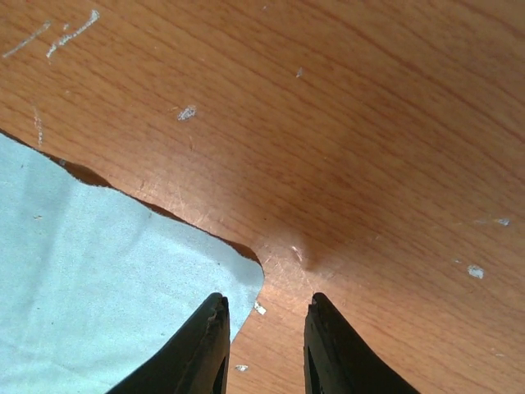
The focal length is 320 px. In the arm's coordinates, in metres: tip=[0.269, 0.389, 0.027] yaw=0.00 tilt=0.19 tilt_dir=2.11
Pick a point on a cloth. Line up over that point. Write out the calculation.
Cloth: pixel (104, 275)
Spot straight below the gripper: (271, 276)
Error right in the picture: about -0.061 m
Error up in the picture: about -0.002 m
Picture right, in the arm's axes = (cos(yaw), sin(yaw)) = (cos(0.00), sin(0.00)) = (1.000, 0.000)
Picture up, in the arm's axes = (-sin(yaw), cos(yaw)) = (0.000, 1.000)
Move = error right * picture right + error up * picture up = -0.061 * (1.000, 0.000) + (-0.002) * (0.000, 1.000) = (-0.061, -0.002) m
New position = tip + move = (0.269, 0.389) + (-0.061, -0.002) = (0.208, 0.387) m
Distance to move = sqrt((-0.061)^2 + (-0.002)^2) = 0.061 m
Lined up already (within 0.02 m)? 0.061 >= 0.02, so no
